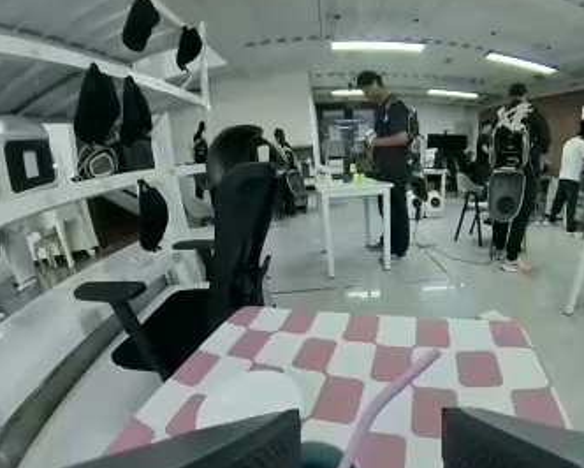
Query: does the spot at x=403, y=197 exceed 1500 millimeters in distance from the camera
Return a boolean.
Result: true
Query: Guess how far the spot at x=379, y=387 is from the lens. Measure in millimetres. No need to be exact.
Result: 326
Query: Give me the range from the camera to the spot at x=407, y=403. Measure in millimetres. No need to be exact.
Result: 285
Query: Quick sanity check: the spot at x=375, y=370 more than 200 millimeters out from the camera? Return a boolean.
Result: true
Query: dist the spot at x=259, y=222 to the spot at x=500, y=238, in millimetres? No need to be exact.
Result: 2456
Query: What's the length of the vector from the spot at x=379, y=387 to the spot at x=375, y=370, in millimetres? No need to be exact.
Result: 39
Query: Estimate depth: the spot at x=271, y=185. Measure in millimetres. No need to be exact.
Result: 1058
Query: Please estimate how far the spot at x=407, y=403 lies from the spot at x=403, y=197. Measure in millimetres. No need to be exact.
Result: 2173
